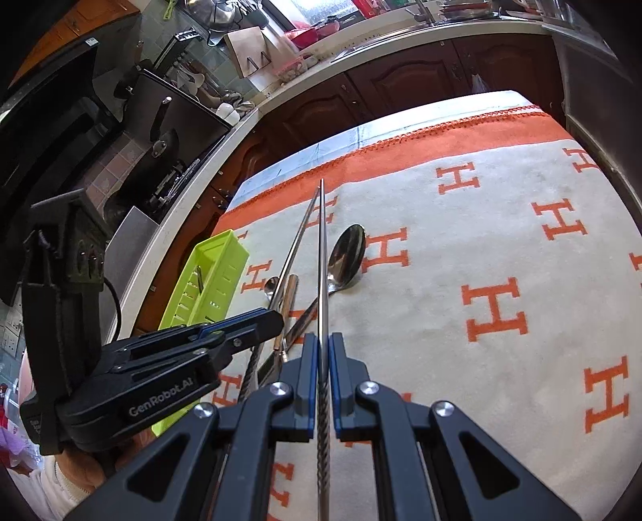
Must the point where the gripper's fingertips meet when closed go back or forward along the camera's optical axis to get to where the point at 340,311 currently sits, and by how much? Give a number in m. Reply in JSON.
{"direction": "forward", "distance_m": 0.086}

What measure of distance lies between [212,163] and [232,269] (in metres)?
0.423

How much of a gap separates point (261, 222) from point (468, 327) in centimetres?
33.7

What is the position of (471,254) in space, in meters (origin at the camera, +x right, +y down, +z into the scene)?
(0.120, -0.018, 0.171)

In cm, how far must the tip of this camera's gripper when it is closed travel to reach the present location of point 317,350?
2.2

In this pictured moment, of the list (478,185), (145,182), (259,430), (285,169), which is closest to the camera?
(259,430)

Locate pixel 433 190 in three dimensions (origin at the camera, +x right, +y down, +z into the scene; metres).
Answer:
(0.116, -0.089, 0.225)

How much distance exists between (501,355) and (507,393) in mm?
26

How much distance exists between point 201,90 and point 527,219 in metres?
1.214

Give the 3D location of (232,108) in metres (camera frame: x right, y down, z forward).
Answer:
(-0.350, -0.652, 0.746)

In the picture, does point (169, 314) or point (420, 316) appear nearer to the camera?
point (420, 316)

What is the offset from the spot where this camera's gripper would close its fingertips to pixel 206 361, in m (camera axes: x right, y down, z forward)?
(-0.053, 0.002, -0.032)

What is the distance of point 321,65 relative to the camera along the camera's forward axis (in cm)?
67.2

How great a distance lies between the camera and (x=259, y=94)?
822 mm

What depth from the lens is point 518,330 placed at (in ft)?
0.403

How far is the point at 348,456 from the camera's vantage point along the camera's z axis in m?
0.140

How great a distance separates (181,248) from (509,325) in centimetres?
60.4

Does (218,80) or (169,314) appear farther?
(218,80)

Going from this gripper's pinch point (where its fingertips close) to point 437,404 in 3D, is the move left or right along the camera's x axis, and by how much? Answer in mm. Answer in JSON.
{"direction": "right", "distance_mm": 37}

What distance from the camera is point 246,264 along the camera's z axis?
0.345m

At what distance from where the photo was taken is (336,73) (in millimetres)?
577

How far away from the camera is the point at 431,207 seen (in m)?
0.217

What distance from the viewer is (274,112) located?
2.417 ft

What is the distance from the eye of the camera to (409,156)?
0.898 feet

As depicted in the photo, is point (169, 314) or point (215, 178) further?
point (215, 178)

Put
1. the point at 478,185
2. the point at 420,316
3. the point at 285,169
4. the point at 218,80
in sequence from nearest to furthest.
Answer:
the point at 420,316 → the point at 478,185 → the point at 285,169 → the point at 218,80

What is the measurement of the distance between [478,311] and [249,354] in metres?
0.222
